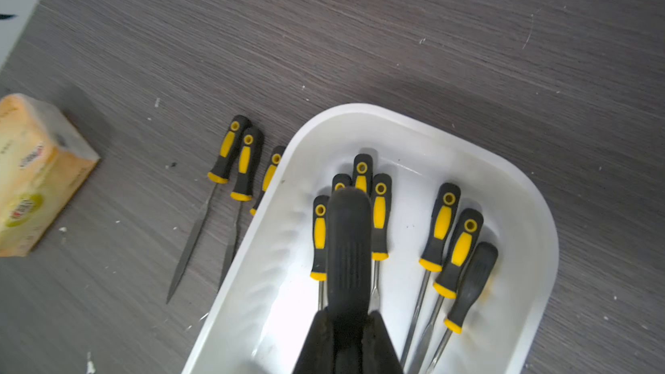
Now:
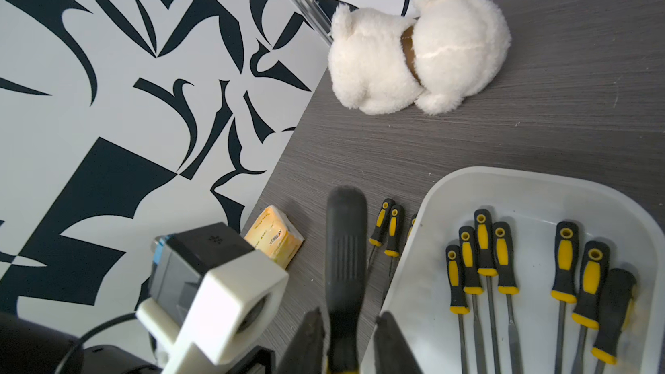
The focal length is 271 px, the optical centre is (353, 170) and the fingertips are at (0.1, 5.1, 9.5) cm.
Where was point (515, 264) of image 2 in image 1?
[390, 225]
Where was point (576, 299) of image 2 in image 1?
[441, 269]
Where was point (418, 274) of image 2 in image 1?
[277, 231]
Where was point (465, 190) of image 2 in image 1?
[347, 130]
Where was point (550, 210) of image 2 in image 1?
[436, 166]
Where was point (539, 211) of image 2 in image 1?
[424, 165]
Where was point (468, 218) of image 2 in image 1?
[345, 160]
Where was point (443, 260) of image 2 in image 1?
[309, 216]
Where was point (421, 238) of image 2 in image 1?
[285, 189]
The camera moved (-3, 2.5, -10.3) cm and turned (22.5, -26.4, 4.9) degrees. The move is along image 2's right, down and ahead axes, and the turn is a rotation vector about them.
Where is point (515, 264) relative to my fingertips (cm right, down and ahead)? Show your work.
Same point in image 1: (390, 225)
Lens distortion: small
Without the rotation = (390, 225) rotated by (-22.5, 26.4, -4.9) degrees = (578, 373)
Parallax in y = 373 - 264 = 109 px
Pixels from centre = 373 - 170 = 203 px
Depth = (focal length * move down - pixels from centre * move ahead) / parallax = (271 * 2.5 - 203 * (-10.3)) / 109 = (677.5 - (-2090.9)) / 109 = 2768.4 / 109 = 25.4 cm
Right of the camera ≈ 15.3 cm
Down from the camera ≈ 8.3 cm
From the fingertips = (right, down, depth) - fingertips = (15.3, 8.3, 25.4) - (0.1, 5.1, 9.5) = (15.2, 3.2, 15.9) cm
Is that point where the fingertips would close? no
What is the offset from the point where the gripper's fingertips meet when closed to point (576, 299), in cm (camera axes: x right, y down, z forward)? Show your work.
Same point in image 1: (441, 269)
Lens distortion: small
Without the rotation = (441, 269) rotated by (-22.5, 26.4, -4.9) degrees = (719, 484)
Parallax in y = 484 - 299 = 185 px
Pixels from centre = 484 - 170 = 314 px
Depth = (focal length * move down - pixels from centre * move ahead) / parallax = (271 * 2.5 - 314 * (-10.3)) / 185 = (677.5 - (-3234.2)) / 185 = 3911.7 / 185 = 21.1 cm
Right of the camera ≈ 17.5 cm
Down from the camera ≈ 9.4 cm
From the fingertips = (right, down, depth) - fingertips = (17.5, 9.4, 21.1) - (0.1, 5.1, 9.5) = (17.4, 4.3, 11.6) cm
Is that point where the fingertips would close? no
